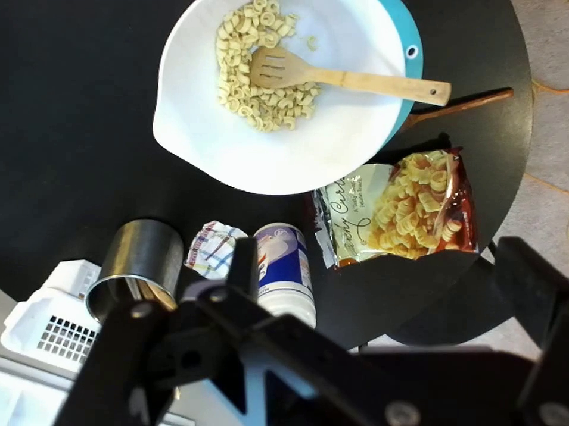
Q1. What's the distance to the slotted pale wooden spatula at (352, 80) from the camera position? Use cm. Roughly is fine. Format: JSON
A1. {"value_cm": 55}

Q2. What depth would a depth sensor at the camera report for the dark brown wooden spoon at (471, 104)? Use cm. Roughly is fine. Format: JSON
A2. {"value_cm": 71}

Q3. Less than 200 cm between the lens and point (389, 322)? Format: JSON
A3. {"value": true}

Q4. Point (471, 146) or point (27, 78), farther from camera? Format: JSON
A4. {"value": "point (471, 146)"}

Q5. Distance of point (145, 40) from the lens? Use cm. Roughly is fine. Format: JSON
A5. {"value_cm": 63}

